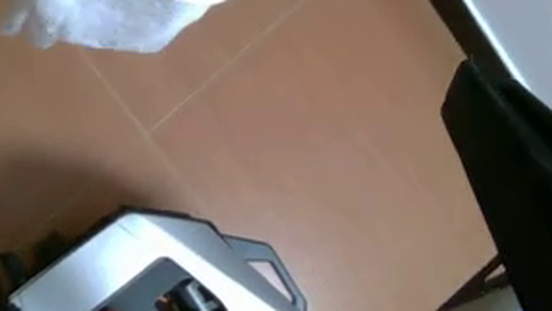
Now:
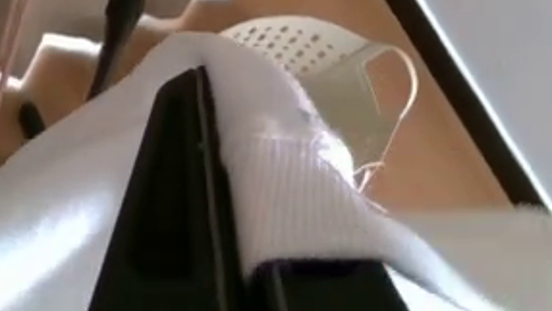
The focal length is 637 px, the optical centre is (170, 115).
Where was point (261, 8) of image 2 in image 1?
out of view
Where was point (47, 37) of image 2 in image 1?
out of view
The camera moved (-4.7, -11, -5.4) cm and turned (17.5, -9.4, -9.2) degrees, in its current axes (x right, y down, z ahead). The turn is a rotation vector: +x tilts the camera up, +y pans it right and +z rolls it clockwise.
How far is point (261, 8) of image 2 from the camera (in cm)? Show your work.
Match in image 1: out of view, so can't triangulate
Estimated depth ≈ 162.5 cm
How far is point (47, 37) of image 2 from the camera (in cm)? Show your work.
Match in image 1: out of view, so can't triangulate
Estimated depth ≈ 141.0 cm
